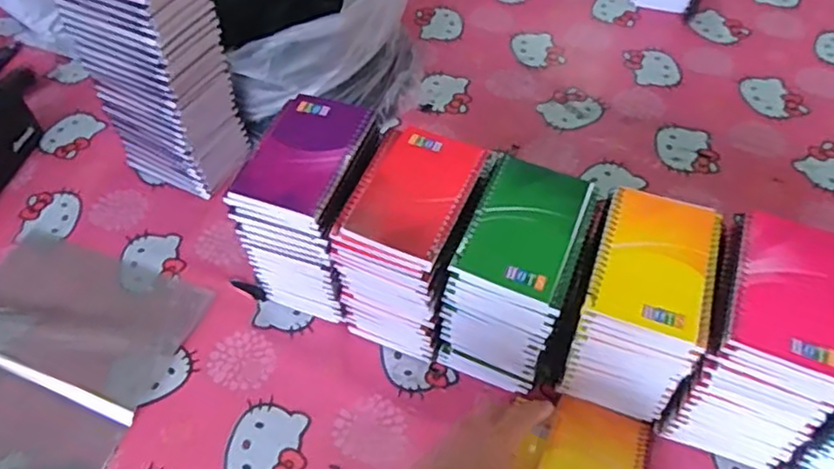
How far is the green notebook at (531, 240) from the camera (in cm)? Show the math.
Edge pixels: (543, 167), (503, 288)
Physical size ~ 10.5 cm
Size in pixels = sqrt((543 - 503)**2 + (288 - 167)**2) = 127 px
Focal length ~ 640 px
Depth = focal length * physical size / size in pixels = 640 * 10.5 / 127 = 52.9 cm
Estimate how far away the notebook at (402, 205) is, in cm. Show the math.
Edge pixels: (443, 135), (382, 265)
Physical size ~ 12.2 cm
Size in pixels = sqrt((443 - 382)**2 + (265 - 135)**2) = 144 px
Depth = focal length * physical size / size in pixels = 640 * 12.2 / 144 = 54.2 cm
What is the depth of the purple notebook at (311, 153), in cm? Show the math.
Edge pixels: (351, 105), (277, 218)
Physical size ~ 12.0 cm
Size in pixels = sqrt((351 - 277)**2 + (218 - 105)**2) = 135 px
Depth = focal length * physical size / size in pixels = 640 * 12.0 / 135 = 56.9 cm
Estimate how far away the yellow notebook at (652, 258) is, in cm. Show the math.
Edge pixels: (677, 201), (642, 331)
Physical size ~ 10.7 cm
Size in pixels = sqrt((677 - 642)**2 + (331 - 201)**2) = 135 px
Depth = focal length * physical size / size in pixels = 640 * 10.7 / 135 = 50.7 cm
